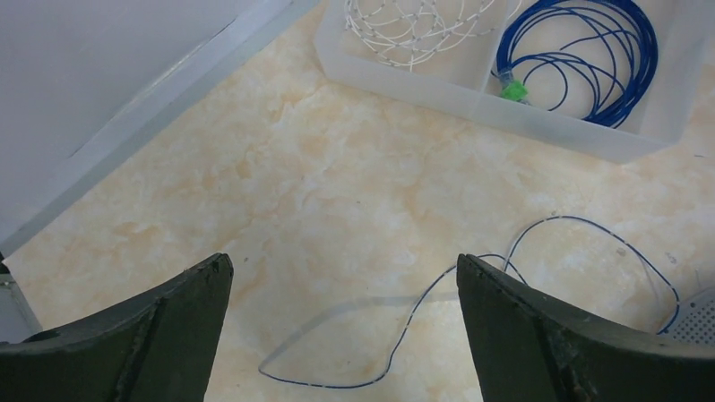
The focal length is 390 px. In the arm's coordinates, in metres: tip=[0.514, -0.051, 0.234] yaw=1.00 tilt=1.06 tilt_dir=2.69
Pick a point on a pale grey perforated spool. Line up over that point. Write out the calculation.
Pale grey perforated spool: at (693, 326)
Spot straight below the gripper: (389, 276)
Offset right in the picture ~ 0.244 m
Offset up in the picture ~ -0.041 m
Picture right, in the arm's axes = (cos(yaw), sin(yaw)) = (cos(1.00), sin(1.00)) = (0.540, 0.841)
Picture up, in the arm's axes = (-sin(yaw), cos(yaw)) = (-0.841, 0.540)
Move = offset right * picture right + offset up * picture up = 0.244 * (0.540, 0.841) + (-0.041) * (-0.841, 0.540) = (0.166, 0.183) m
New position = tip + move = (0.514, -0.051) + (0.166, 0.183) = (0.680, 0.132) m
Distance to move = sqrt(0.166**2 + 0.183**2) = 0.247 m
Lined up before moving (within 0.02 m)? 0.247 >= 0.02, so no
